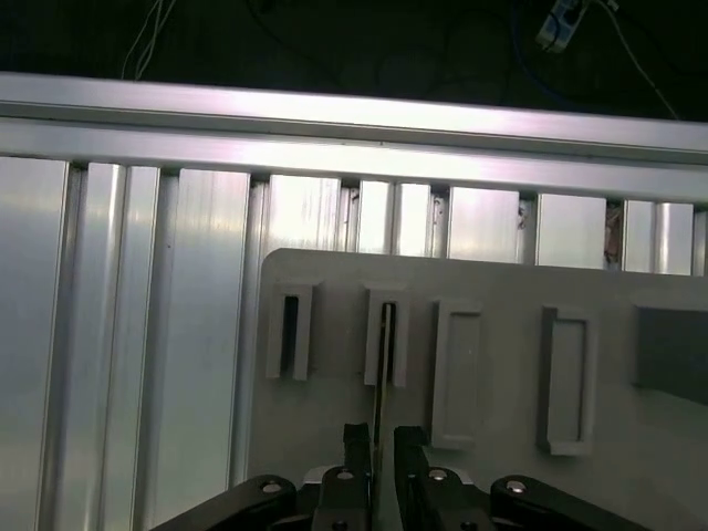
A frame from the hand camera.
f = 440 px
Could you check if point (22, 245) is closer to the camera than 100 mm? Answer yes or no.
Answer: no
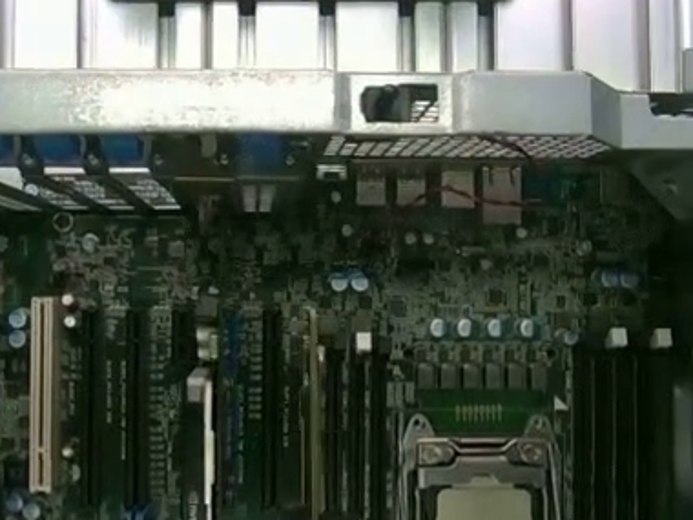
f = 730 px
Could you check if point (334, 431) is closer to the camera than 500 mm? Answer yes or no.
Answer: yes
